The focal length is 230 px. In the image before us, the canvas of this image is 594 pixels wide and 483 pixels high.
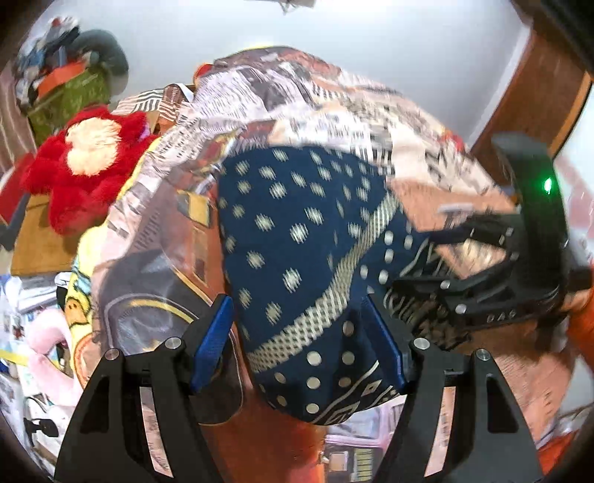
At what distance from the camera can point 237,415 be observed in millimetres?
145

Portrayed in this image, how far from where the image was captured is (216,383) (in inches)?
5.79

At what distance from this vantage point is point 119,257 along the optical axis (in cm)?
15.0

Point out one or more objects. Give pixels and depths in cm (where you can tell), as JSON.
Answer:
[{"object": "navy garment", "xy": [297, 253], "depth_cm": 15.0}, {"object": "red plush toy", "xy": [85, 164]}, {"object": "wooden headboard", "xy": [535, 97]}, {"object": "newspaper-print bedsheet", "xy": [334, 112], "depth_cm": 42.2}]

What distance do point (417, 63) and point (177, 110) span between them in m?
1.578

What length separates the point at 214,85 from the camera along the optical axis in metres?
0.413

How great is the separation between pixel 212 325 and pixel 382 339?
70mm

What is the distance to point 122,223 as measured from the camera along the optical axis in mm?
166

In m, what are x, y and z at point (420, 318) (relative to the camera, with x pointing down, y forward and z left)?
(0.067, 0.166, -0.104)

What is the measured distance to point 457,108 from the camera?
141.8 cm

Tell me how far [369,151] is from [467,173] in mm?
277

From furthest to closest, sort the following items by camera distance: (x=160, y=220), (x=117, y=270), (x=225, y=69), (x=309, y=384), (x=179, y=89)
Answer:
(x=179, y=89) → (x=225, y=69) → (x=160, y=220) → (x=117, y=270) → (x=309, y=384)

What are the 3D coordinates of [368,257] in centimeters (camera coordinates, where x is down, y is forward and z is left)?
(1.5, 18.3, -5.8)

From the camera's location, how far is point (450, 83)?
120.5 cm

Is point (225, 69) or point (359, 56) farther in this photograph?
point (359, 56)

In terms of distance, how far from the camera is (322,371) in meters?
0.123

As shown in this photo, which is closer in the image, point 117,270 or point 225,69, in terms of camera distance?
point 117,270

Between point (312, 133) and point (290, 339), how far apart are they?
0.313 m
